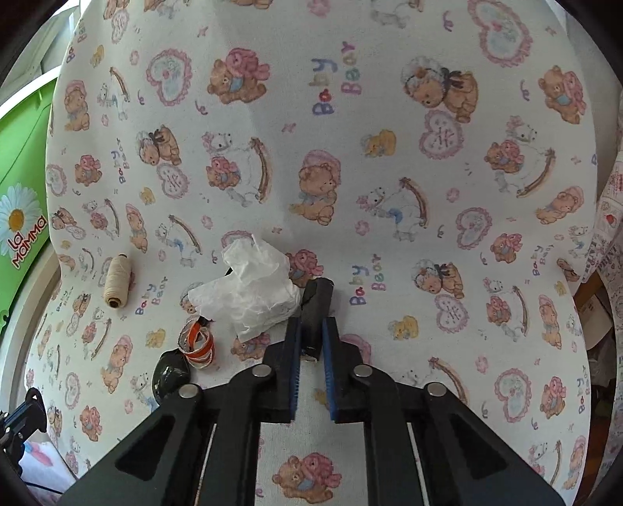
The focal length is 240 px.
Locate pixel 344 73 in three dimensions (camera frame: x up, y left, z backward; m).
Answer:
(0.086, -0.015, -0.083)

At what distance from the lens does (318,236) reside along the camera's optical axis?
156mm

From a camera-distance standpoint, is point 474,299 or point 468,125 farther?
point 474,299

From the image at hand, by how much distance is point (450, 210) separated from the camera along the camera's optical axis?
132 mm

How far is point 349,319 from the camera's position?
0.456 feet

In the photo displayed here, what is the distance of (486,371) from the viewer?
10.4 cm

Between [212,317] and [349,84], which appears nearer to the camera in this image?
[349,84]

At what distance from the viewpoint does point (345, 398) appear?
0.229 feet

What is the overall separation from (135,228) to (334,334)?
194 millimetres

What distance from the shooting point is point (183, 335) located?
12.2cm

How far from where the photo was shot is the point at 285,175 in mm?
128

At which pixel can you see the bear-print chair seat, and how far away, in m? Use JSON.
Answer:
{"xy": [389, 253], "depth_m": 0.158}

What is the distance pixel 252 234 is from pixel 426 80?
0.456 ft

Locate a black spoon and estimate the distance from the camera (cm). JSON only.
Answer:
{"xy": [171, 373], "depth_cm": 11.6}

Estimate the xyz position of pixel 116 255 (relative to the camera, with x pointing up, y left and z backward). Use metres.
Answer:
(0.008, 0.204, -0.189)

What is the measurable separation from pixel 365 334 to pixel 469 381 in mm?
71

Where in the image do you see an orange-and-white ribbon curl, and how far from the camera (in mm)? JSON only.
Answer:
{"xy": [198, 343], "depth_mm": 123}

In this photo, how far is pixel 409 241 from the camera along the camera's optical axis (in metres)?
0.153

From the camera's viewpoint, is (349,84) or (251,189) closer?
(349,84)

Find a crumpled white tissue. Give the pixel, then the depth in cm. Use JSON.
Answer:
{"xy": [253, 288], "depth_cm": 12.7}

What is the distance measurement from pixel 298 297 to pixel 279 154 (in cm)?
8.0

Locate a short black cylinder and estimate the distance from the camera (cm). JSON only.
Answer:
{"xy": [317, 304], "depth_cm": 13.3}
